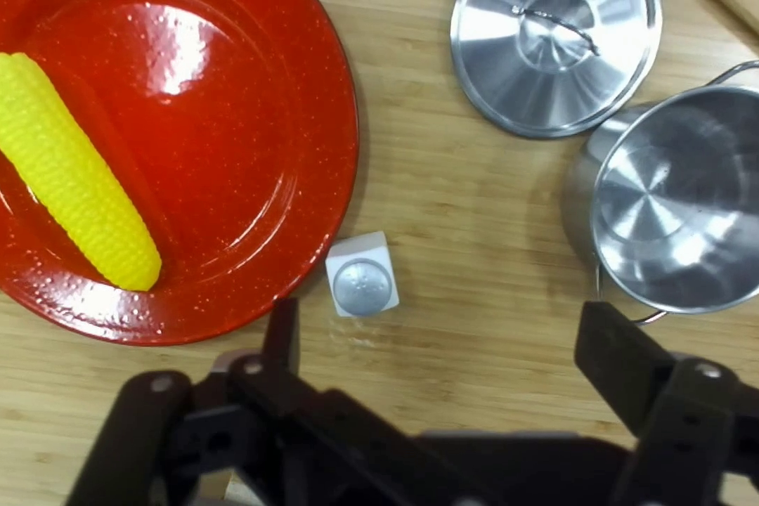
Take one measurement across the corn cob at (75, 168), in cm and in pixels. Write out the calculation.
Real size ≈ 4.1 cm
Edge pixels: (37, 197), (97, 152)
Apparent size = √((97 - 37)² + (197 - 152)²) = 75 px
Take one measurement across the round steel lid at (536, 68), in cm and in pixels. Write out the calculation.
Real size ≈ 11.3 cm
Edge pixels: (455, 68), (649, 68)
Apparent size = 649 - 455 = 194 px
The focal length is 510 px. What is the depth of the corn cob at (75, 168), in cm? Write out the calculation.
Depth = focal length · real size / apparent size = 510 · 4.1 / 75 = 27.9 cm
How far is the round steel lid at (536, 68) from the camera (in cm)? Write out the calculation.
Depth = focal length · real size / apparent size = 510 · 11.3 / 194 = 29.7 cm
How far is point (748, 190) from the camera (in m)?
0.293
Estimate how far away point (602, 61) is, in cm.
30.6
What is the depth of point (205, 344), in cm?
35.5
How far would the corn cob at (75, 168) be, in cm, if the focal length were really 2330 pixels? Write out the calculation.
Depth = focal length · real size / apparent size = 2330 · 4.1 / 75 = 127.4 cm
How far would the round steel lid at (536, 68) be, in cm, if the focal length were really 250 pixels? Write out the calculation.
Depth = focal length · real size / apparent size = 250 · 11.3 / 194 = 14.6 cm
